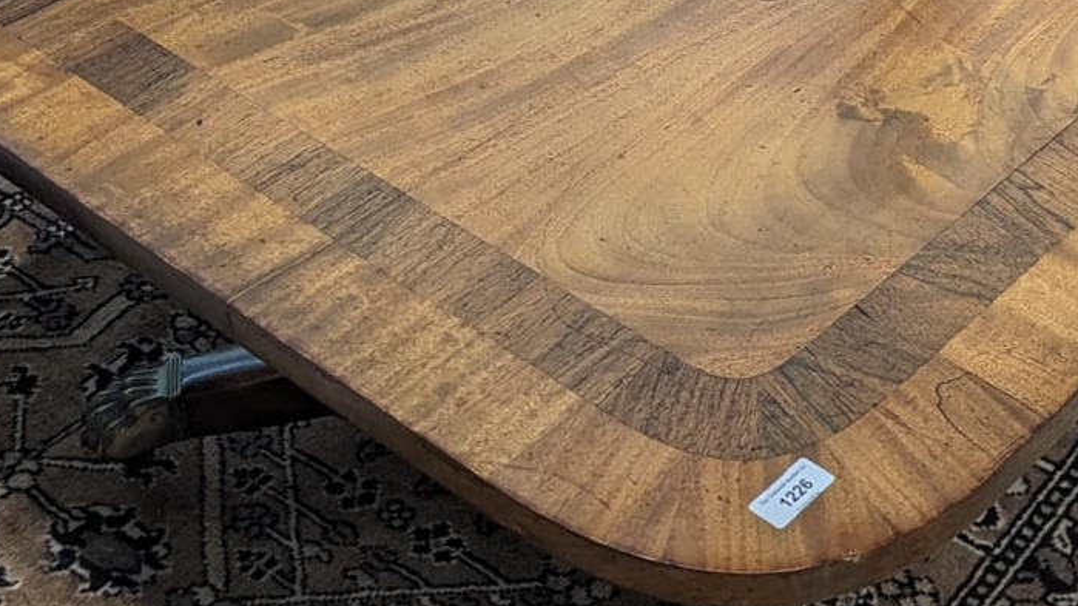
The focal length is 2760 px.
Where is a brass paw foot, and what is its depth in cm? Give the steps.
Position in the image: (171, 401)
Edges: (82, 438), (261, 364)
Size in pixels = sqrt((261 - 82)**2 + (438 - 364)**2) = 194 px
Physical size ~ 16.5 cm
Distance = focal length * physical size / size in pixels = 2760 * 16.5 / 194 = 234.7 cm
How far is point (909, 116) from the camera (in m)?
1.706
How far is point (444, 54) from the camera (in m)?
1.745
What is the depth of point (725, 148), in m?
1.688
